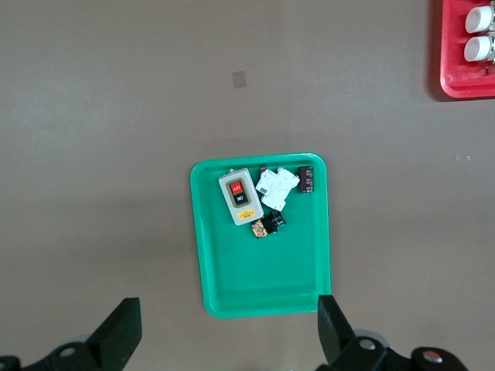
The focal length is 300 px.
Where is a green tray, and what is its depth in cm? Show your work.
Location: (275, 273)
Endpoints: (256, 156), (268, 315)
Apparent size = √((268 − 256)² + (315 − 156)²) = 159 px
Real size ≈ 33.2 cm
Distance from the camera = focal length × real size ÷ apparent size = 300 × 33.2 ÷ 159 = 62.6 cm
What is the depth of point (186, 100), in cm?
58.2
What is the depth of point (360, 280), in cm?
64.4
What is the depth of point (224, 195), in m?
0.57
